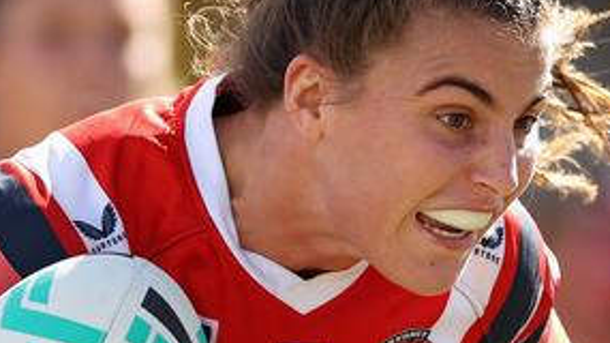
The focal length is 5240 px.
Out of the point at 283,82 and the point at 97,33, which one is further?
the point at 97,33

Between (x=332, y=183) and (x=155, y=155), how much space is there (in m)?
0.30

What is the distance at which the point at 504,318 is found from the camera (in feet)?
28.7

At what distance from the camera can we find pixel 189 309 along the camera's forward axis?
779 cm

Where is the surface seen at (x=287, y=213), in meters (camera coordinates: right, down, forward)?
(-0.03, 0.07, 8.23)

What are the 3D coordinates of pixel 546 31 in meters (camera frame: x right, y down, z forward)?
(0.37, -0.22, 8.08)

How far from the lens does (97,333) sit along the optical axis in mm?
7476

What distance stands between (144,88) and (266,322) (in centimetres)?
452

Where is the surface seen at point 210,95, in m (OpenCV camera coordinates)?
(-0.15, -0.12, 8.41)

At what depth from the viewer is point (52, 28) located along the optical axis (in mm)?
12746

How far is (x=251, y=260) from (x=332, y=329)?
0.22 meters

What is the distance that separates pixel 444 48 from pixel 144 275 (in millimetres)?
582

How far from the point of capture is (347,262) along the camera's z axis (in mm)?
8342

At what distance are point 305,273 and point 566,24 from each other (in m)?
0.60

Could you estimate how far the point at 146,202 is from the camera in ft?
26.6

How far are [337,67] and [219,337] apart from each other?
466mm

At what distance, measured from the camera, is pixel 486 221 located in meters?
7.99

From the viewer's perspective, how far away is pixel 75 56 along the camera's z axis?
41.3 ft

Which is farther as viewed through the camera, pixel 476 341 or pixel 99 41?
pixel 99 41

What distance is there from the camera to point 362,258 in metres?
8.23
